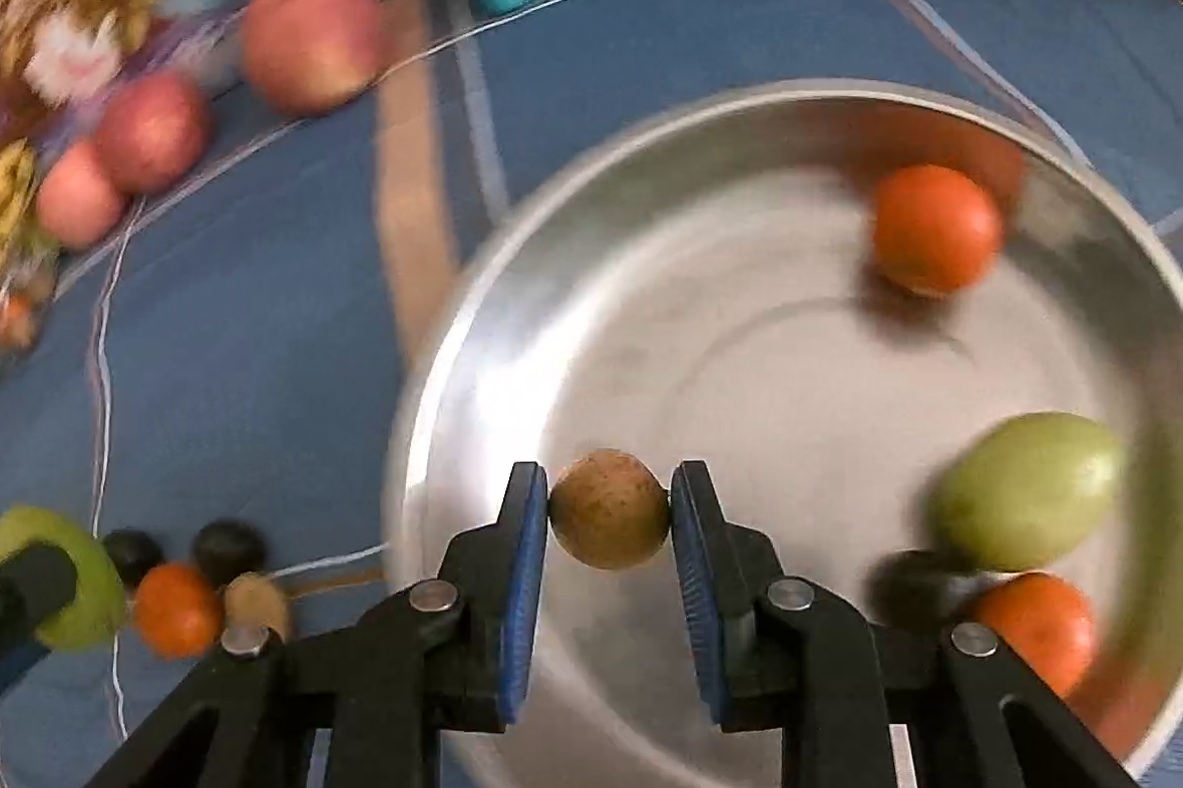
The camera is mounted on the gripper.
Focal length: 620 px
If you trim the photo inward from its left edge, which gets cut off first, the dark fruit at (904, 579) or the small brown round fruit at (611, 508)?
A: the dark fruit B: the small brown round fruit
B
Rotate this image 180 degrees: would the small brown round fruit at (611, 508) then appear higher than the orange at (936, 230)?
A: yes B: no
A
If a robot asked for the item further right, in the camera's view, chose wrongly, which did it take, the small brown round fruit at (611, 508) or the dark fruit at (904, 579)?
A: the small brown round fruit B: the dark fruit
A
